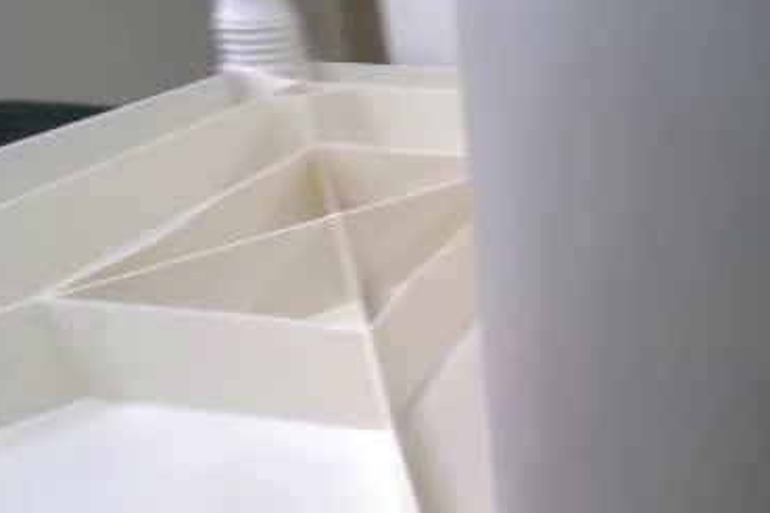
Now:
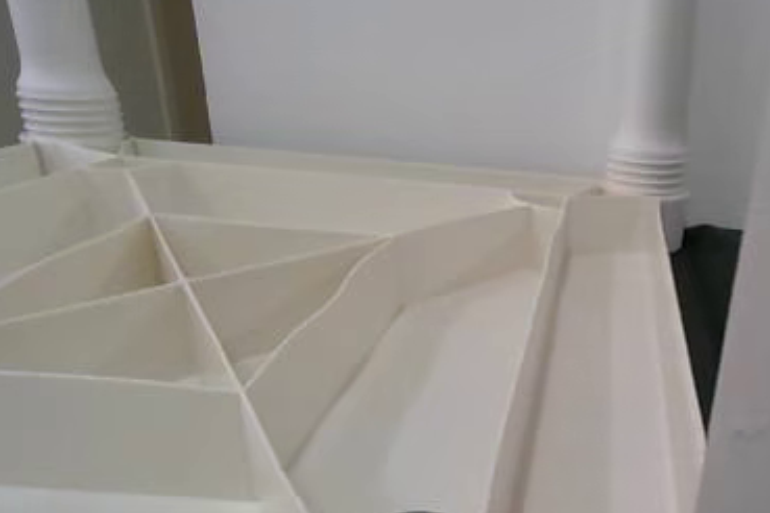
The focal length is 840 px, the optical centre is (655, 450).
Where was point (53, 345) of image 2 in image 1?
[217, 279]
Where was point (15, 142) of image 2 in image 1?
[213, 73]
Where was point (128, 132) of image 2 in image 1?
[312, 56]
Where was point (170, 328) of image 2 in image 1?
[319, 262]
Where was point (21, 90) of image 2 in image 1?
[220, 21]
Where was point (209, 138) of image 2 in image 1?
[383, 59]
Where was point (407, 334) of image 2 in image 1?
hidden
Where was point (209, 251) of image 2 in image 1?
[366, 180]
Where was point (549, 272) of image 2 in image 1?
hidden
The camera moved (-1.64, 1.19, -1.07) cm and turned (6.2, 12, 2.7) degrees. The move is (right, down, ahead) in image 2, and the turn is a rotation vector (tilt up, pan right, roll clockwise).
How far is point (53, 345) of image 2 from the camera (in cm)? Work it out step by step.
Match in image 1: (217, 279)
Lens distortion: small
With the camera's turn undone = (217, 279) rotated by (-6.2, -12, -2.7) degrees = (-35, 382)
Parallax in x = -35 - 53 = -88 px
Pixels from centre = -35 - 655 = -690 px
Depth = (focal length * move right - pixels from centre * move ahead) / parallax = (840 * (-1.64) - (-690) * (-1.07)) / (-88) = (-1377.6 - 738.3) / (-88) = -2115.9 / (-88) = 24.0 cm
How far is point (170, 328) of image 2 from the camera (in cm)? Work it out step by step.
Match in image 1: (319, 262)
Lens distortion: small
With the camera's turn undone = (319, 262) rotated by (-6.2, -12, -2.7) degrees = (94, 361)
Parallax in x = 94 - 170 = -76 px
Pixels from centre = 94 - 655 = -561 px
Depth = (focal length * move right - pixels from centre * move ahead) / parallax = (840 * (-1.64) - (-561) * (-1.07)) / (-76) = (-1377.6 - 600.27) / (-76) = -1977.87 / (-76) = 26.0 cm
